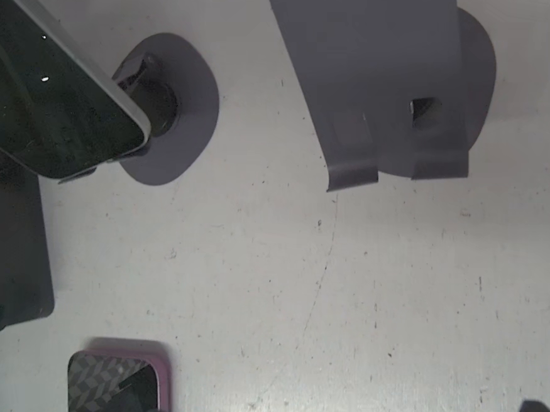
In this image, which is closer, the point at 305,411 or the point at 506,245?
the point at 506,245

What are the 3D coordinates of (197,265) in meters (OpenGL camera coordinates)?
(-0.043, -0.033, -0.252)

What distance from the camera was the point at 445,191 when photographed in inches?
7.59

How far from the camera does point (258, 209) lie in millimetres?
236

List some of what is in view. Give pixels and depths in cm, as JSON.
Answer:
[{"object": "empty grey phone stand", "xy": [375, 56], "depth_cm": 13.5}, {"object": "pink-cased phone", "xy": [114, 401], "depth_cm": 26.6}]

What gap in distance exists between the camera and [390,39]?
130mm

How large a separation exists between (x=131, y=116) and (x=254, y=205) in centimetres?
7.8

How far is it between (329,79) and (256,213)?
104 millimetres

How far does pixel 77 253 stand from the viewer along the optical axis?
293 mm

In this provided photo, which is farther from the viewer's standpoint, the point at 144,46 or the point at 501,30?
the point at 144,46

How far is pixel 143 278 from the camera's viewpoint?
26.9cm

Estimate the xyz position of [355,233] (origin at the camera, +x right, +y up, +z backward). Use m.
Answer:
(0.042, -0.013, -0.211)

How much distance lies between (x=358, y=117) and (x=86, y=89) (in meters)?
0.113

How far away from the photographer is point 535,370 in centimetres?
17.5

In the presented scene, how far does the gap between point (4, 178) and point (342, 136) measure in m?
0.261

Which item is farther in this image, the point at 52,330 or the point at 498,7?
the point at 52,330

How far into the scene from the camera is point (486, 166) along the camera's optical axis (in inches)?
7.29

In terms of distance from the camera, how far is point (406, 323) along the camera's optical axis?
0.200 metres
